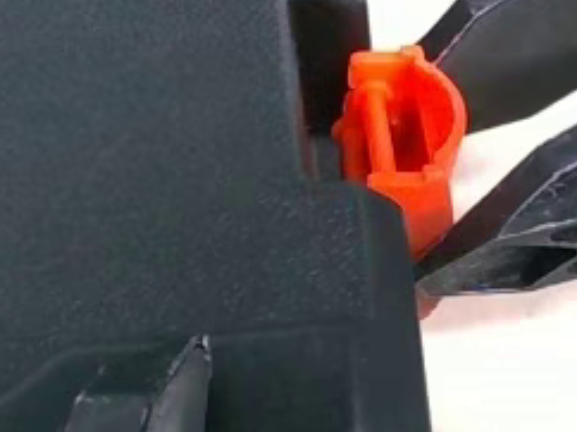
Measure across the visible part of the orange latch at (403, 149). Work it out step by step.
Real size ≈ 1.8 cm
Endpoints: (337, 139), (455, 157)
Apparent size = √((455 − 337)² + (157 − 139)²) = 119 px
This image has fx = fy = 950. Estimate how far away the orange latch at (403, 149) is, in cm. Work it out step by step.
Depth = focal length × real size ÷ apparent size = 950 × 1.8 ÷ 119 = 14.4 cm
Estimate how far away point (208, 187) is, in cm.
12.1
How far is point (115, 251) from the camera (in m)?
0.116
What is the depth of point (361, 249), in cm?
11.6
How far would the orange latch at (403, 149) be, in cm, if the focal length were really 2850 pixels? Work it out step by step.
Depth = focal length × real size ÷ apparent size = 2850 × 1.8 ÷ 119 = 43.1 cm
